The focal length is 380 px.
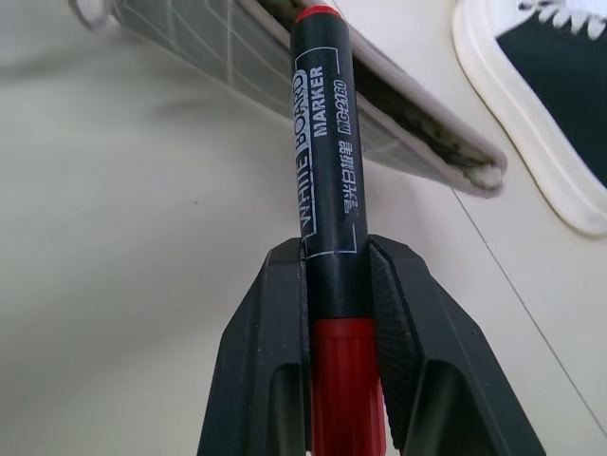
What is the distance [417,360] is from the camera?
6.0 cm

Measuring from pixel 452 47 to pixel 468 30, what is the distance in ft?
0.062

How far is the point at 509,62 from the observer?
12.36 inches

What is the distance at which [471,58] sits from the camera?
33.7 cm

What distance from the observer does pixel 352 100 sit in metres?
0.099

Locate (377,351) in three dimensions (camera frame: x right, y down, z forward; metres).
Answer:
(0.017, 0.026, 0.079)

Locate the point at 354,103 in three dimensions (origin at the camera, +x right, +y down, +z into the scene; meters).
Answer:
(0.015, -0.033, 0.100)

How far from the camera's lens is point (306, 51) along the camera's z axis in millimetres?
100

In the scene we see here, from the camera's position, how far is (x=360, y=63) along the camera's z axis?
0.118 meters

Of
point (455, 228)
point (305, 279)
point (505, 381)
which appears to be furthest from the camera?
point (455, 228)

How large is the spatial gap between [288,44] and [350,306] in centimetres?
8.7

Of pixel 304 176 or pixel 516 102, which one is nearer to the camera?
pixel 304 176

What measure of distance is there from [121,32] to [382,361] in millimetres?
229

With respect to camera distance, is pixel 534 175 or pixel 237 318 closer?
pixel 237 318

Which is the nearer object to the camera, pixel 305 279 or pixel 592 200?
pixel 305 279

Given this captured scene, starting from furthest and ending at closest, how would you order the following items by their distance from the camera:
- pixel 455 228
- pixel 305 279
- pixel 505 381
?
pixel 455 228 > pixel 305 279 > pixel 505 381

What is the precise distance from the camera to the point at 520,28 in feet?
1.013

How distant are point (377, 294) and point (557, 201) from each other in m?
0.303

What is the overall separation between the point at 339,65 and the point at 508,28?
301 millimetres

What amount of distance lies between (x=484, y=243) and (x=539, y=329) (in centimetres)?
6.6

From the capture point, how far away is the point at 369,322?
8.1cm

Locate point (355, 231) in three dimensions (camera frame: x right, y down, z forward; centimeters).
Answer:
(1.3, 0.1, 8.9)

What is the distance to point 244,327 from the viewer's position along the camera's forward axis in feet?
0.218
